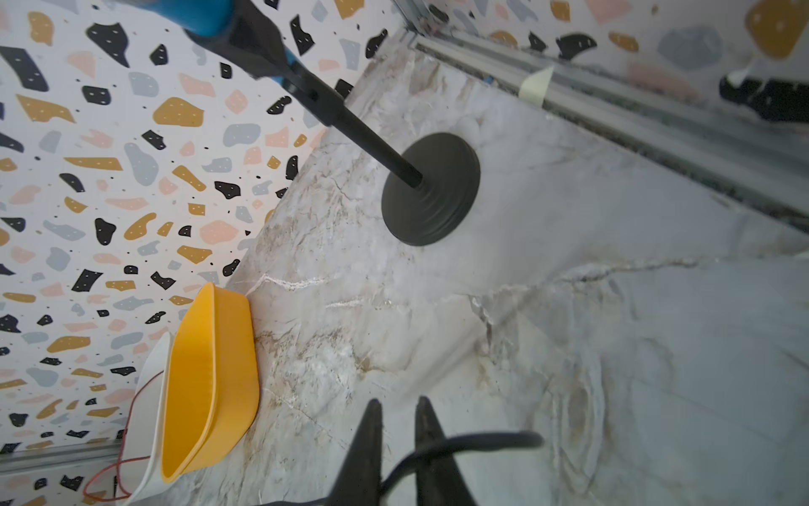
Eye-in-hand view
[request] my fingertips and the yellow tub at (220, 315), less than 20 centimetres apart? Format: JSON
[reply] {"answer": false}
